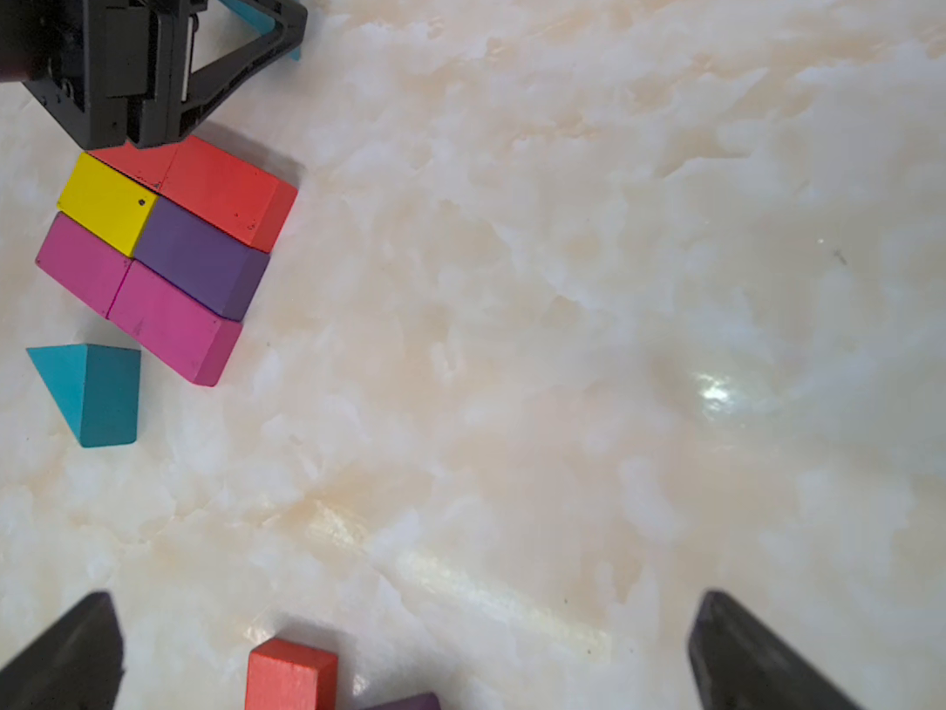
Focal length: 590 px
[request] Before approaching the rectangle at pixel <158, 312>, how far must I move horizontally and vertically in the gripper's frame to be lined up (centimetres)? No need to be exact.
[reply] You'd move 11 centimetres to the left and 3 centimetres down.
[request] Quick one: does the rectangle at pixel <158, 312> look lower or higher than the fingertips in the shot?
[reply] The rectangle at pixel <158, 312> is higher in the shot.
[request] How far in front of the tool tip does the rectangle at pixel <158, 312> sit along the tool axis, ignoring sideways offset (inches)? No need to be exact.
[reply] 6 inches.
